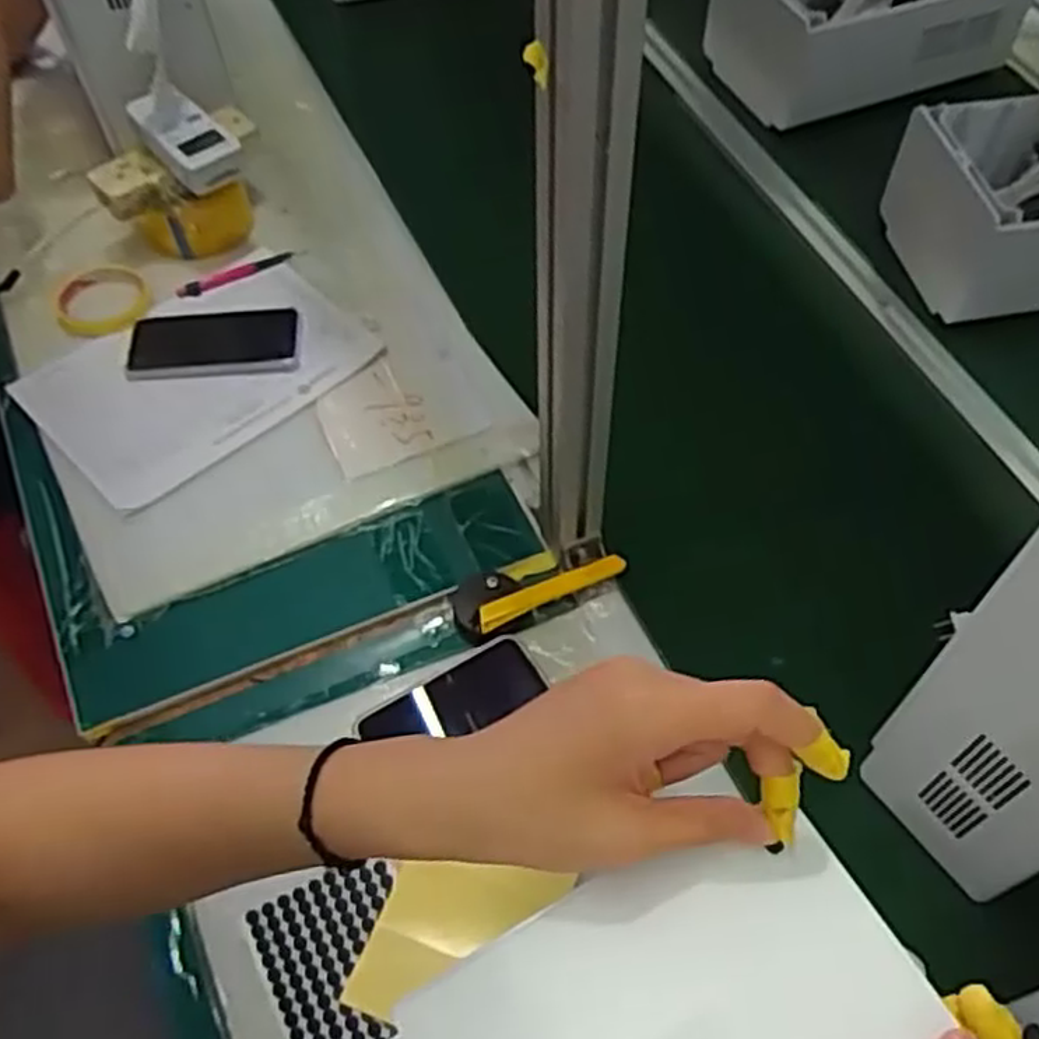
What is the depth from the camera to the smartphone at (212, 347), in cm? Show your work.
Edges: (128, 348), (297, 339)
Actual size across the view ~ 16.7 cm
Size in the image = sqrt((297 - 128)**2 + (348 - 339)**2) = 169 px
Focal length ~ 960 px
Distance = focal length * actual size / size in the image = 960 * 16.7 / 169 = 94.9 cm
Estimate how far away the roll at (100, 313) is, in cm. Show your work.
Edges: (55, 303), (151, 303)
Actual size across the view ~ 9.6 cm
Size in the image = 151 - 55 = 96 px
Distance = focal length * actual size / size in the image = 960 * 9.6 / 96 = 96.0 cm
